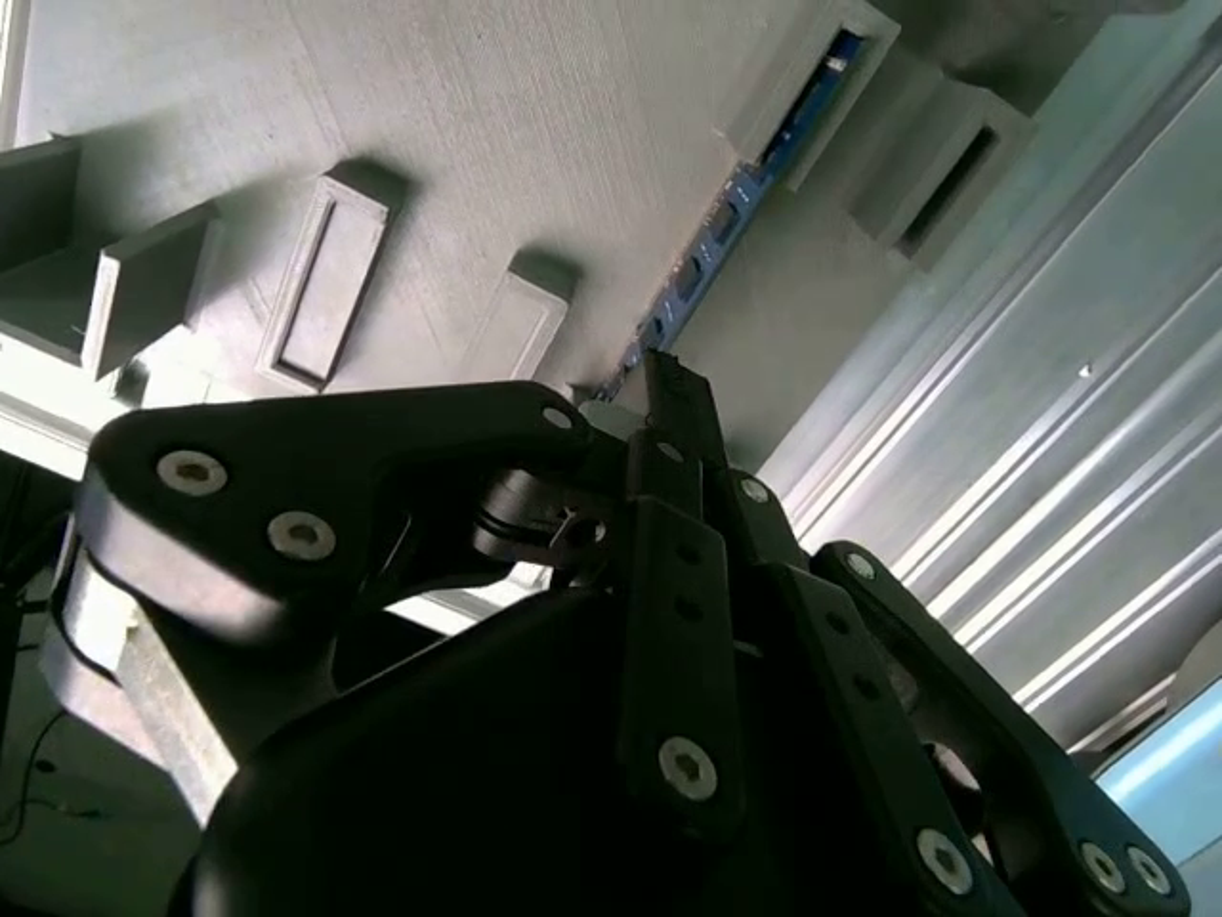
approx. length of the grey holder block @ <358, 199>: 0.060 m.
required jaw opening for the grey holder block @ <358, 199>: 0.018 m.
